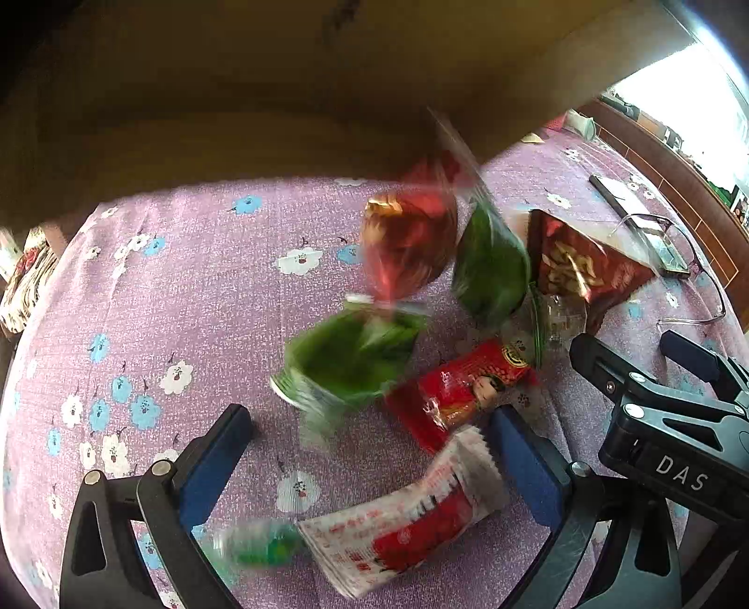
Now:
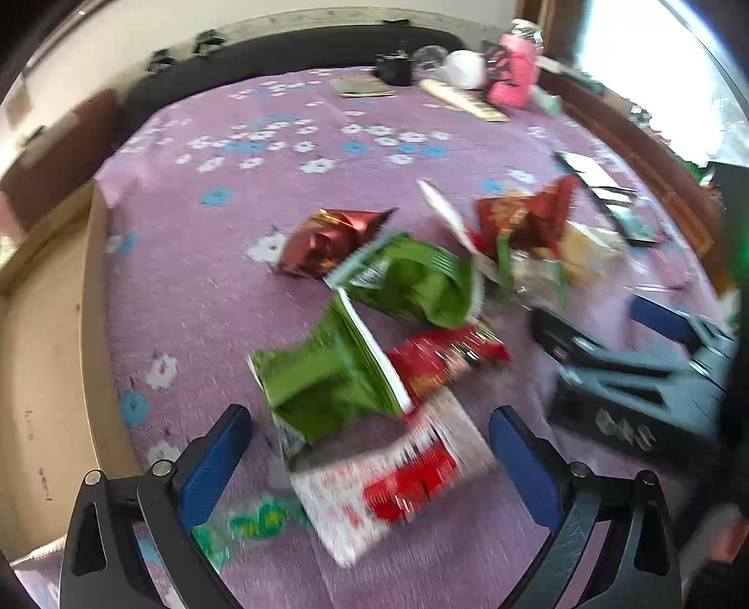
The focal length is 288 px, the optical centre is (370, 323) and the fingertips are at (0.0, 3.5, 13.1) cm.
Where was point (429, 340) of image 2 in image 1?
[457, 369]
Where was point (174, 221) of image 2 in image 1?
[205, 225]
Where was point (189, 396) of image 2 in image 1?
[202, 405]
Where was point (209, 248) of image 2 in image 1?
[237, 256]
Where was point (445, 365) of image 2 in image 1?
[473, 393]
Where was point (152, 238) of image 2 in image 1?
[181, 240]
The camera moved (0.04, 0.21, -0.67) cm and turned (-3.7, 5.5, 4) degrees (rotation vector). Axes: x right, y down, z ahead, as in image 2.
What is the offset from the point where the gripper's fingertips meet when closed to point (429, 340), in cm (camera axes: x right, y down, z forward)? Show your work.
Match in image 1: (457, 369)
Lens distortion: small
Without the rotation = (457, 369) rotated by (3.7, -5.5, -4) degrees = (429, 344)
Disparity in y = 344 - 340 = 4 px, too small to triangulate
Estimated depth: about 11.7 cm
Right of the camera = (x - centre x) * depth / focal length = (429 - 370) * 11.7 / 288 = 2.4 cm
Down from the camera = (y - centre y) * depth / focal length = (340 - 323) * 11.7 / 288 = 0.7 cm
From the fingertips = (right, down, depth) - fingertips = (2.4, 0.7, 11.7) - (0.0, 3.5, 13.1) = (2.4, -2.8, -1.4) cm
Between the fingers? no
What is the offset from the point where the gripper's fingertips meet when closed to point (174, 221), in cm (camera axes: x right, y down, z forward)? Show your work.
Match in image 1: (205, 225)
Lens distortion: too large to triangulate
Estimated depth: about 17.3 cm
Right of the camera: about -14.9 cm
Down from the camera: about -7.8 cm
From the fingertips = (right, down, depth) - fingertips = (-14.9, -7.8, 17.3) - (0.0, 3.5, 13.1) = (-14.9, -11.3, 4.2) cm
Between the fingers? no
